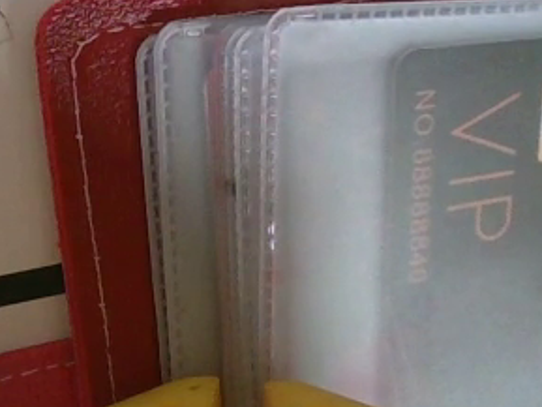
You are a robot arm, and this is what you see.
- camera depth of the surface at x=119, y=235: 8.5 centimeters
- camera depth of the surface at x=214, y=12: 8.4 centimeters
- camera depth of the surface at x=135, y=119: 8.2 centimeters
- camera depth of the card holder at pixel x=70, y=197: 8.2 centimeters
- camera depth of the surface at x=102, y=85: 8.0 centimeters
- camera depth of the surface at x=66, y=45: 7.8 centimeters
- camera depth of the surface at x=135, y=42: 8.0 centimeters
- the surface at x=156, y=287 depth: 8.8 centimeters
